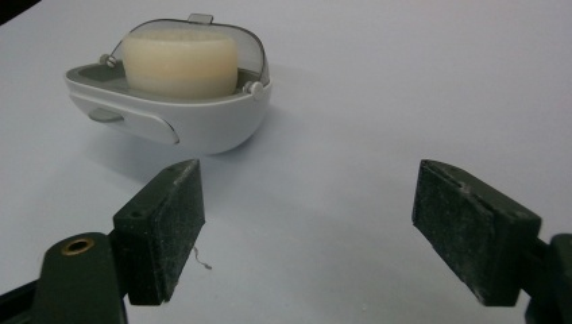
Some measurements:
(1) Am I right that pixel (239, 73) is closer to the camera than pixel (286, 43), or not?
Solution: yes
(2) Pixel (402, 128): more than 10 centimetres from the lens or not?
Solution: yes
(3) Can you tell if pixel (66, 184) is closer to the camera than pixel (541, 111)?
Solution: no
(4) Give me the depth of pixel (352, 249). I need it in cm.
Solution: Approximately 14.8 centimetres.
